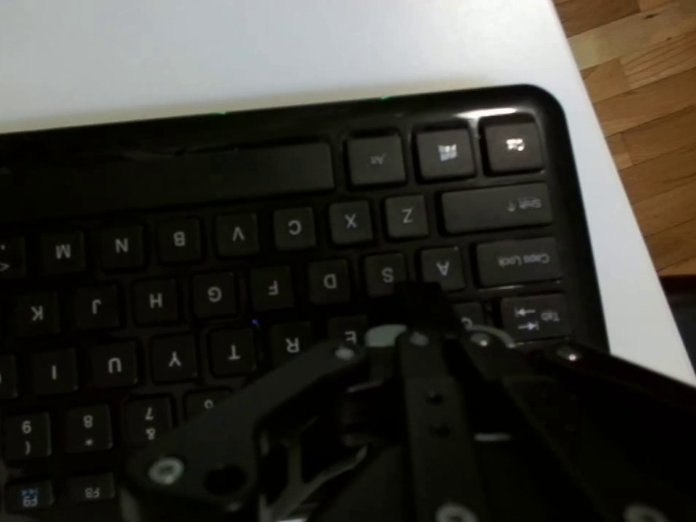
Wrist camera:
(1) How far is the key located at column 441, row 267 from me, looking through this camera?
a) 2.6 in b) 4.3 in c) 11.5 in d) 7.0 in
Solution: d)
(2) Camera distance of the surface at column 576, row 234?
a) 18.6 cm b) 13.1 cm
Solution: a)
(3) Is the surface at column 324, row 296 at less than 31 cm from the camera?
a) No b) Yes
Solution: b)
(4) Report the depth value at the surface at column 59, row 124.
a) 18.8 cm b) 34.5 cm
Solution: a)
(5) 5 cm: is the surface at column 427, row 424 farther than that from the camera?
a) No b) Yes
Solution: b)
